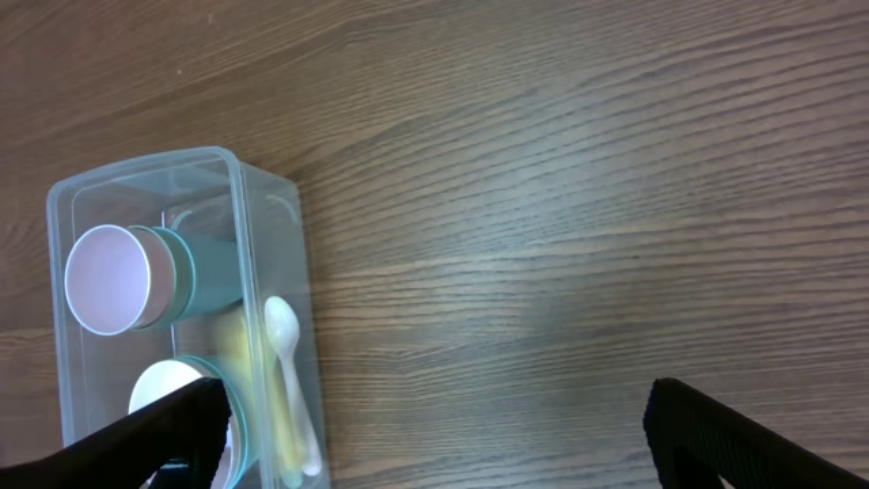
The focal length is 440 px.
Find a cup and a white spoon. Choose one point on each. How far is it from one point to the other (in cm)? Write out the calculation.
Cup: at (118, 273), depth ≈ 29.6 cm
White spoon: at (281, 321), depth ≈ 37.4 cm
Offset in the image plane ≈ 9.7 cm
Depth offset = 37.4 − 29.6 = 7.8 cm
Distance = √(offset in the image plane² + depth offset²) = √(9.7² + 7.8²) = 12.4 cm
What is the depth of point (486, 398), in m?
0.352
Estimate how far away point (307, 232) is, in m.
0.399
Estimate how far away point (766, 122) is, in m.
0.302
